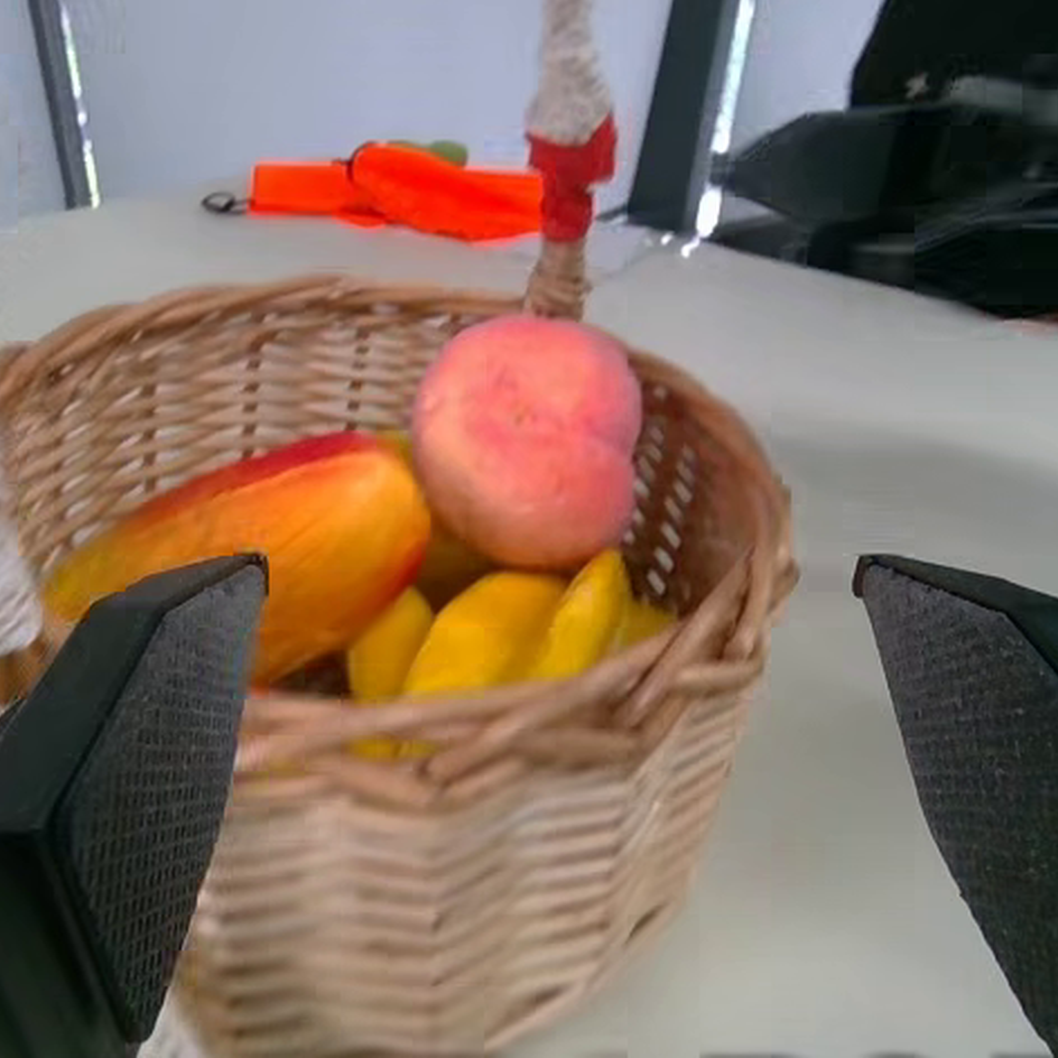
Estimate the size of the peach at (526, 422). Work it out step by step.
Physical size ≈ 6.7 cm
Edges: (526, 317), (526, 568)
Apparent size = 568 − 317 = 251 px
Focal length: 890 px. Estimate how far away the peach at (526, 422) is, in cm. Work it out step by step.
Depth = focal length × physical size ÷ apparent size = 890 × 6.7 ÷ 251 = 23.8 cm
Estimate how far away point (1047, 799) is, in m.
0.07
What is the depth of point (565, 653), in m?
0.20
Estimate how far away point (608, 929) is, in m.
0.18
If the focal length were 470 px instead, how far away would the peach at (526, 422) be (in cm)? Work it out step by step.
Depth = focal length × physical size ÷ apparent size = 470 × 6.7 ÷ 251 = 12.5 cm
